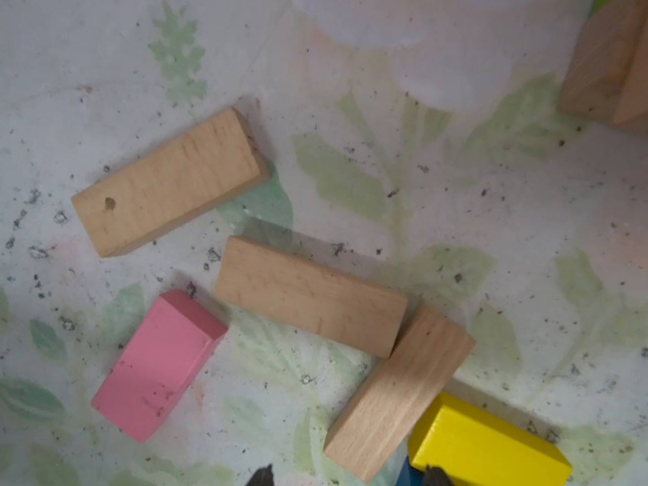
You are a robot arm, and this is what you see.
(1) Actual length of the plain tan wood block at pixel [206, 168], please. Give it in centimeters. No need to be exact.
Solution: 8
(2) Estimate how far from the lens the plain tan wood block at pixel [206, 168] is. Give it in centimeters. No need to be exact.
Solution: 13
